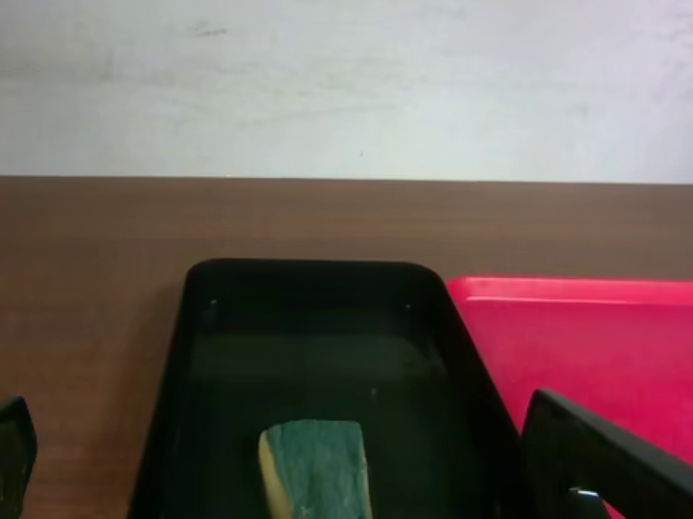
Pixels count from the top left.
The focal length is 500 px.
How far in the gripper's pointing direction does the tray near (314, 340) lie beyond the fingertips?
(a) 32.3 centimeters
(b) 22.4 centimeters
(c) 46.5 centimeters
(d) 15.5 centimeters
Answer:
(b)
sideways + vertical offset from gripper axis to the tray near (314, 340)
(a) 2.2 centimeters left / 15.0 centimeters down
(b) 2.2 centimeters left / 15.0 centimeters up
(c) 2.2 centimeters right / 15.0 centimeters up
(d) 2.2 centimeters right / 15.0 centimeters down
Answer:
(d)
